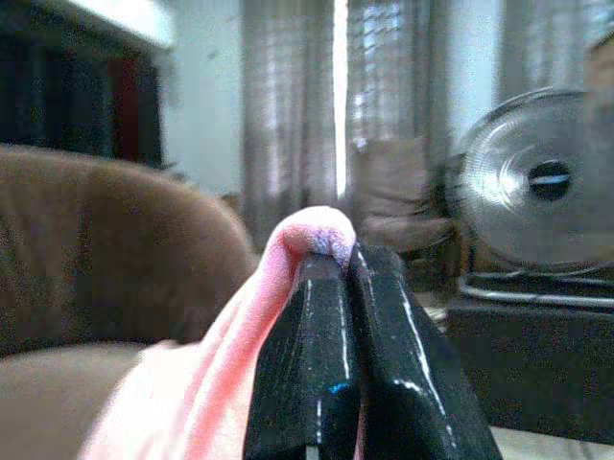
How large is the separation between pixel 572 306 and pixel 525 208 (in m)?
0.246

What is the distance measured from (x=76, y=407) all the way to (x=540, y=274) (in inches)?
39.19

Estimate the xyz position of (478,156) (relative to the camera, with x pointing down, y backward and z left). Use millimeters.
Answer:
(-194, -1023, -446)

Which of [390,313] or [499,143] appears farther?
[499,143]

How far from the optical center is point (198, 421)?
10.0 centimetres

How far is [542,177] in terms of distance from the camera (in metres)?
0.918

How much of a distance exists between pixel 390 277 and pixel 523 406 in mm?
1064

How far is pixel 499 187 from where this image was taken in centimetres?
96.7

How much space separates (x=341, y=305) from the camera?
6.7 centimetres

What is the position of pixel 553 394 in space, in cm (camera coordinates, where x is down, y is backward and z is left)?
(38.1, -90.3, -56.8)

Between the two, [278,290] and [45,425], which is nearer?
[278,290]

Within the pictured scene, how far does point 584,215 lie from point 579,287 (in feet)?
0.582

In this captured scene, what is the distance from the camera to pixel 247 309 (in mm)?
101

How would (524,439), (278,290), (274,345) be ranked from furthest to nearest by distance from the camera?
(524,439)
(278,290)
(274,345)

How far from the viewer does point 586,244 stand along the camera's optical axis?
909 millimetres

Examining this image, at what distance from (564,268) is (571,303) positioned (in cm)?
8.8

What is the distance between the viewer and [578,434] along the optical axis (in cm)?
90.3

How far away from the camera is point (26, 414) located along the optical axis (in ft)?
1.324

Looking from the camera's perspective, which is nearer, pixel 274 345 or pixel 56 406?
pixel 274 345

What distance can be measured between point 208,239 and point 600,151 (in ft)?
2.998

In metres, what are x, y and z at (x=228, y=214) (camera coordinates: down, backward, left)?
(-0.028, -0.677, 0.138)

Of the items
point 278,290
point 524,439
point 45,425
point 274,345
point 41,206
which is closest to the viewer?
point 274,345

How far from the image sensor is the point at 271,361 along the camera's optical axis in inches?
2.46
